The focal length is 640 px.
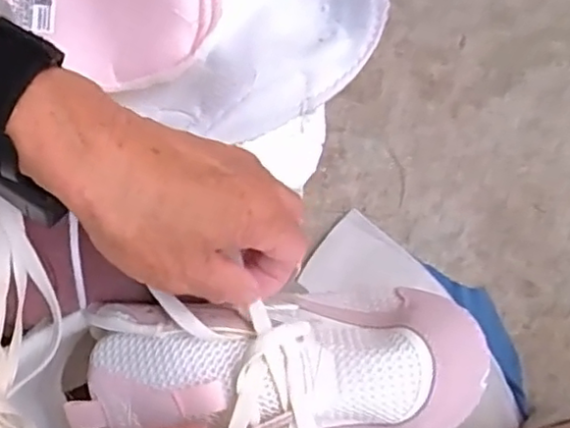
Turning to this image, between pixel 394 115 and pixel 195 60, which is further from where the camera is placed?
pixel 394 115

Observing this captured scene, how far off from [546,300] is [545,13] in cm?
35.7

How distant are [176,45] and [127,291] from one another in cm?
12.7

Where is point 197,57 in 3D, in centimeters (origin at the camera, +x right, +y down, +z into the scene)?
(-4.4, -7.8, 32.3)

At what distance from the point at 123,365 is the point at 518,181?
1.899ft

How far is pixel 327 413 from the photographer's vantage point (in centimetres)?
31.6

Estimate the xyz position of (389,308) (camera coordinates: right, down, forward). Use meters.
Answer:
(0.054, 0.050, 0.348)

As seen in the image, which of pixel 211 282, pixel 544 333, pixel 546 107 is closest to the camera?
pixel 211 282

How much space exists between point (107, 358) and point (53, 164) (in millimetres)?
134

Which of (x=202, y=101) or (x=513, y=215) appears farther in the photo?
(x=513, y=215)

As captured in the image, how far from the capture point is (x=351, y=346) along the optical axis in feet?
1.053

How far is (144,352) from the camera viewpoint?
0.315 metres

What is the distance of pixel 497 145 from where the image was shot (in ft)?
2.570

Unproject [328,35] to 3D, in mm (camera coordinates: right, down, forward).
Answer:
(19, -84, 316)

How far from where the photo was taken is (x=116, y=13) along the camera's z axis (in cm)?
32.8

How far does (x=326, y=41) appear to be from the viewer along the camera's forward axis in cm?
31.3

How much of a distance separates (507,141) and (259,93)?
21.52 inches

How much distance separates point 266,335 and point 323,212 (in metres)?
0.436

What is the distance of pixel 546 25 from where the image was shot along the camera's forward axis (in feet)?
2.759

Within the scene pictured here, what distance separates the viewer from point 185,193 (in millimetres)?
239

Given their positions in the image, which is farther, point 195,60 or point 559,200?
point 559,200

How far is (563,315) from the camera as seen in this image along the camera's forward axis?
2.362 feet

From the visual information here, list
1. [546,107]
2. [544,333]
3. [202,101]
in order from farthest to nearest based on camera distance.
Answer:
[546,107], [544,333], [202,101]
